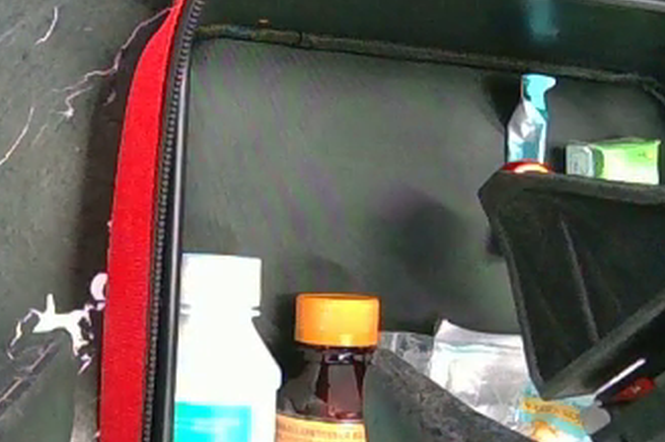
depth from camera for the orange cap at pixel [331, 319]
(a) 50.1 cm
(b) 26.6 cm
(b)
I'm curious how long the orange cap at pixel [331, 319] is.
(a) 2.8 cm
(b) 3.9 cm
(a)
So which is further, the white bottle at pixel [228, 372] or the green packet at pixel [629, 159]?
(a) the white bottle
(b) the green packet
(b)
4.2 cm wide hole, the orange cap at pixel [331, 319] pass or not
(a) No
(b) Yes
(b)
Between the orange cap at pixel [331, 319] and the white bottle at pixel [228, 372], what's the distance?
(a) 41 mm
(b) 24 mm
(a)
